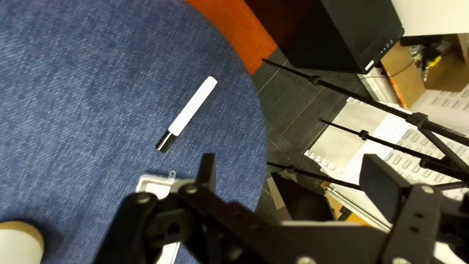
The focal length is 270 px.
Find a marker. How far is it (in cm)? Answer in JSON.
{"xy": [183, 118], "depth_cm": 41.6}
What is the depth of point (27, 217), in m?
0.385
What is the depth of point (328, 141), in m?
1.289
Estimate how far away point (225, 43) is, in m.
0.418
